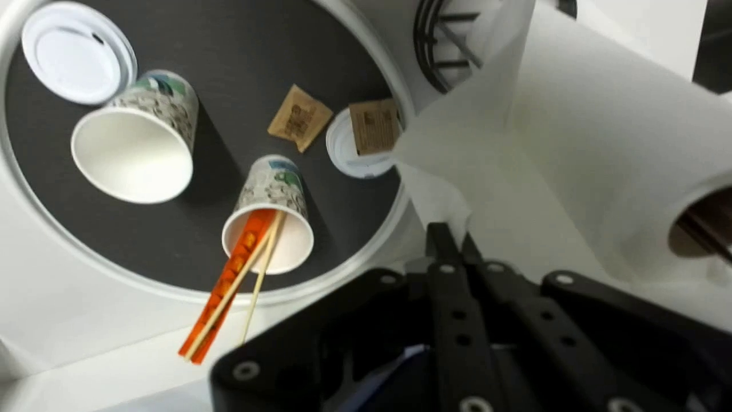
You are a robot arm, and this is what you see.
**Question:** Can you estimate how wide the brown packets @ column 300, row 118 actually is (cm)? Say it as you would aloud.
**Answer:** Five centimetres

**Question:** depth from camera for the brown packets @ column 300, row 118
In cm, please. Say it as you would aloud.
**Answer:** Forty-six centimetres

